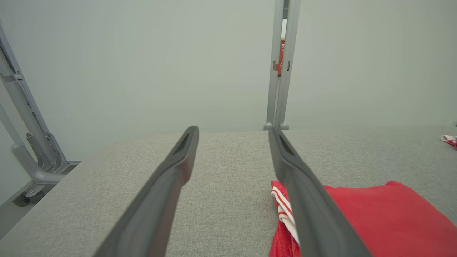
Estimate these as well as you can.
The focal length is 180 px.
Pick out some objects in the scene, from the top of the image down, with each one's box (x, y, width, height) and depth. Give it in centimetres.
- gray metal frame: [274, 0, 27, 130], 62.0 cm
- gray metal frame: [263, 0, 21, 130], 64.0 cm
- red cloth: [270, 181, 187, 76], 18.1 cm
- red and white cloth: [270, 181, 31, 76], 19.9 cm

